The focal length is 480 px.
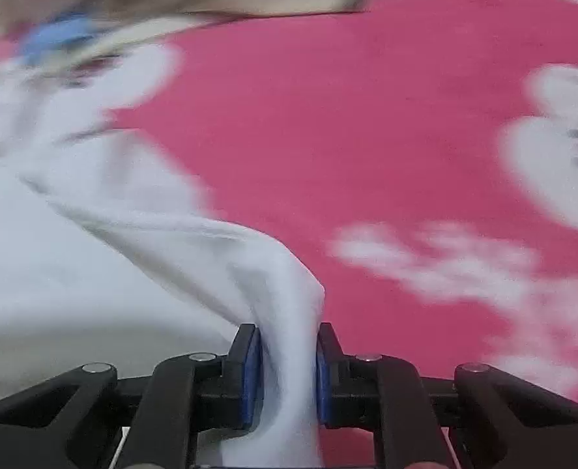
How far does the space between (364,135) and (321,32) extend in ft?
0.467

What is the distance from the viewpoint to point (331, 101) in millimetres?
314

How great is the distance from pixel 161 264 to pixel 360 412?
8.5 centimetres

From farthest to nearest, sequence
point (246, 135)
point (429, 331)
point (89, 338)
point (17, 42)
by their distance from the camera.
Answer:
point (17, 42)
point (246, 135)
point (429, 331)
point (89, 338)

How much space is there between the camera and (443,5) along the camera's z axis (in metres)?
0.402

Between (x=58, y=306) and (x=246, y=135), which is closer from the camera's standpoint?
(x=58, y=306)

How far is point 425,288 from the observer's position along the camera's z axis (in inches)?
8.54

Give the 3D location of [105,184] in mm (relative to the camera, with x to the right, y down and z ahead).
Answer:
(-106, -29, 268)

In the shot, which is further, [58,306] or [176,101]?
[176,101]

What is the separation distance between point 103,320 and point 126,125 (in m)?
0.217

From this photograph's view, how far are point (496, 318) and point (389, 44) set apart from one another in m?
0.244

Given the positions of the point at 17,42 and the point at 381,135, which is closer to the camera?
the point at 381,135

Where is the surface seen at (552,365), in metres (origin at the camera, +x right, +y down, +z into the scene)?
(0.114, 0.057, 0.184)

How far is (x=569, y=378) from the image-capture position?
7.04 inches

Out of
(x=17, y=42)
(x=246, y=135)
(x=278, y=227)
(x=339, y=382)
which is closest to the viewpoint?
(x=339, y=382)

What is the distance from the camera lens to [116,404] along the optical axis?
0.085 m

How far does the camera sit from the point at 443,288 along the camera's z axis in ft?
0.707

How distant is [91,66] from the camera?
0.386 meters

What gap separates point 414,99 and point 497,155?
0.071 metres

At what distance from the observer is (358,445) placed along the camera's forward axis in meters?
0.157

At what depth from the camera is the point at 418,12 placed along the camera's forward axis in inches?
15.56

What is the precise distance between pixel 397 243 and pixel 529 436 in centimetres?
17.4

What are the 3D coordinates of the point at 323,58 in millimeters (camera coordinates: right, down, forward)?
(26, -132, 351)
